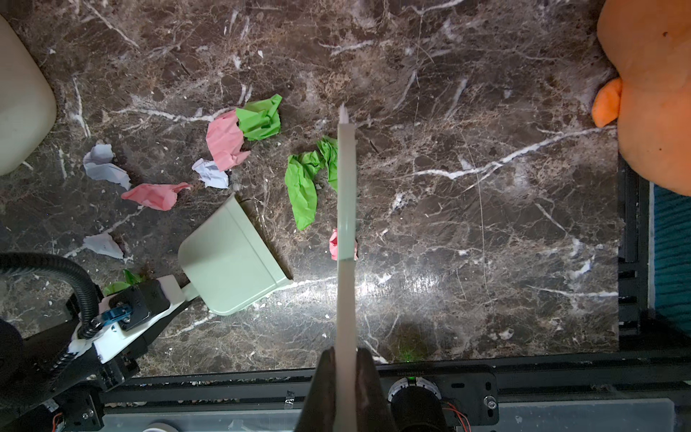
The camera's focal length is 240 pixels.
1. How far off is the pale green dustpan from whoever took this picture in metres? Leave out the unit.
0.321
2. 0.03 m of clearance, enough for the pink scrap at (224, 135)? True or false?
False
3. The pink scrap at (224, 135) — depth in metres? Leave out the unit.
0.279
